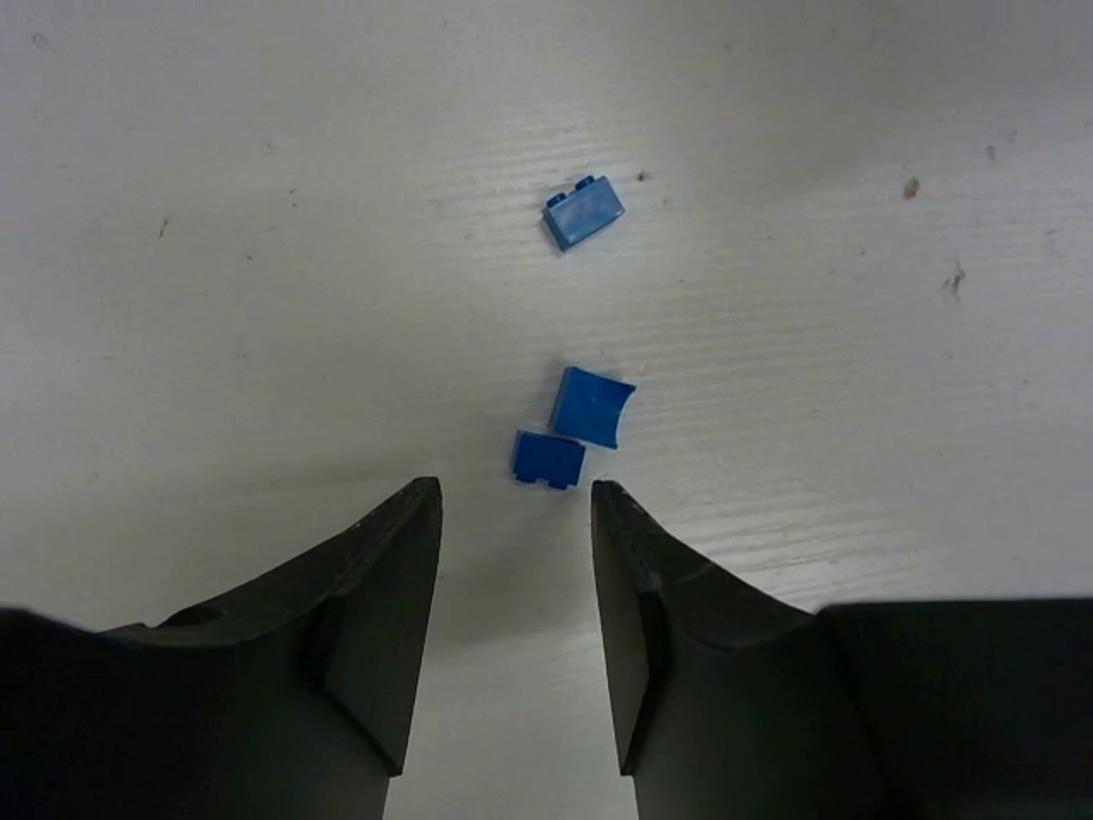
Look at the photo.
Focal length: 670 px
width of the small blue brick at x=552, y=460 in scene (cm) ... 1.1
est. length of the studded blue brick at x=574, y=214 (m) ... 0.017
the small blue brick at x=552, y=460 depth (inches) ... 6.2
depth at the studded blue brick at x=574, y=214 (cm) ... 15.3
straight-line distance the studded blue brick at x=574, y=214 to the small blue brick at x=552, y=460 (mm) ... 57
